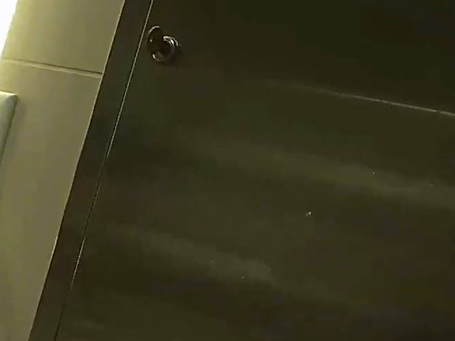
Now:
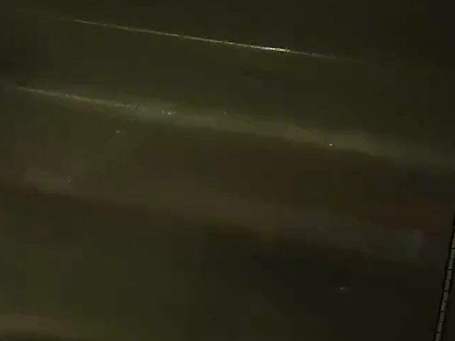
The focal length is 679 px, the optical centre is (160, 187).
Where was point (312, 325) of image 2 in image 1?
out of view
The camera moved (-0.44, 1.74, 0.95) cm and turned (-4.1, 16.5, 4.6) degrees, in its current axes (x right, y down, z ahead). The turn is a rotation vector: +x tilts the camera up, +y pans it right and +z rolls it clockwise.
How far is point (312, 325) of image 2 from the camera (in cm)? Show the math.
Same point in image 1: out of view, so can't triangulate
Estimated depth ~ 41.6 cm
